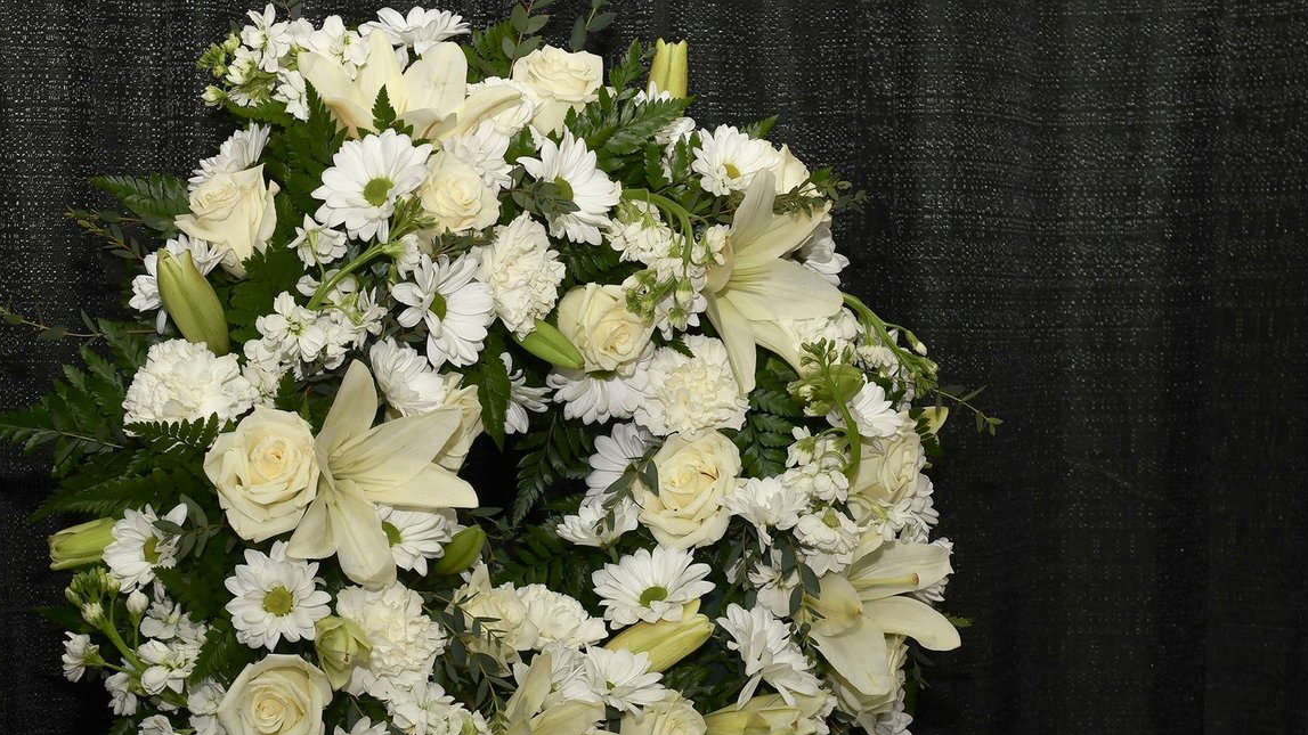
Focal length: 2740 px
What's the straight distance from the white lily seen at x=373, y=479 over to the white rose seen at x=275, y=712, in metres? approximately 0.13 m
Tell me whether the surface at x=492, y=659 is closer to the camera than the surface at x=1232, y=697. yes
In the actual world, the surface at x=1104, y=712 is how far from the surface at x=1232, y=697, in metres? approximately 0.10 m
